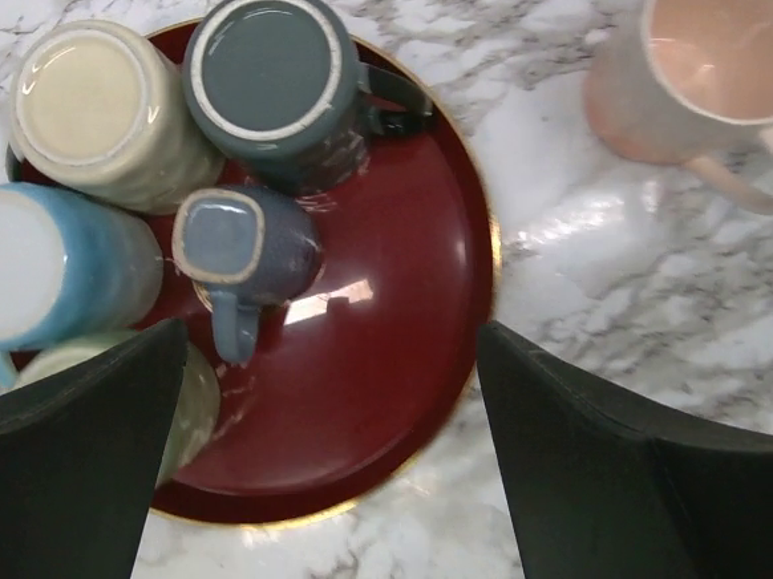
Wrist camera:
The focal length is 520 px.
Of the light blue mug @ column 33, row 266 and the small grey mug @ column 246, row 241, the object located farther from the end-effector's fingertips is the light blue mug.
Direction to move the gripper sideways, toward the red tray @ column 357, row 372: right.
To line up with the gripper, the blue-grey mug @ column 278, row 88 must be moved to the right in this image.
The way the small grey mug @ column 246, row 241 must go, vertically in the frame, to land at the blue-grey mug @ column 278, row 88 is up.
